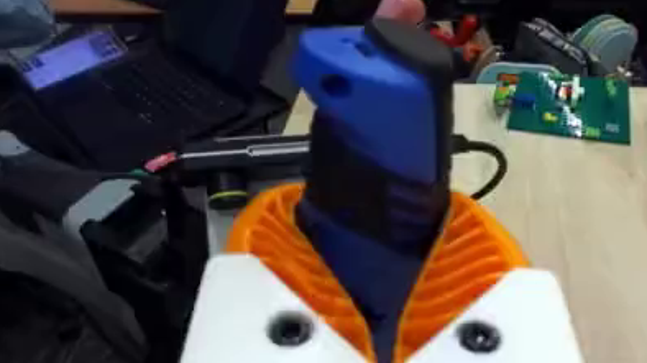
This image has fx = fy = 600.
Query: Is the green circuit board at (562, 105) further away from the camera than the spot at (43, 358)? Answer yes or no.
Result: No
